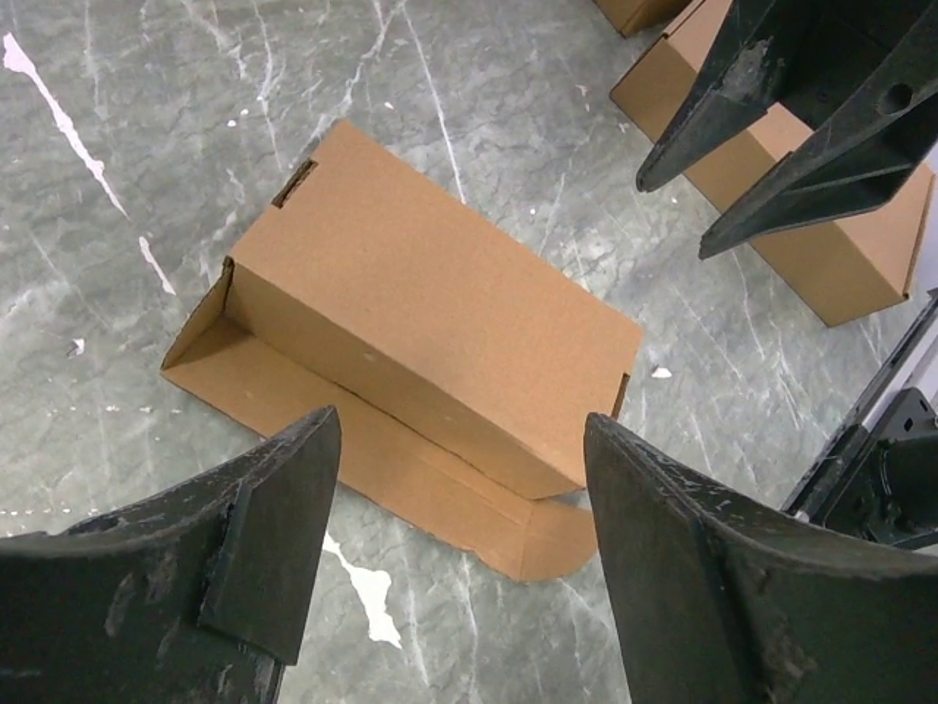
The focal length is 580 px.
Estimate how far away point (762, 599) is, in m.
0.064
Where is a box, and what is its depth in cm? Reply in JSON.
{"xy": [370, 297], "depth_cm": 23.5}
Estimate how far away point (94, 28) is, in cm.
27.8
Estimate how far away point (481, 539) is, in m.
0.268
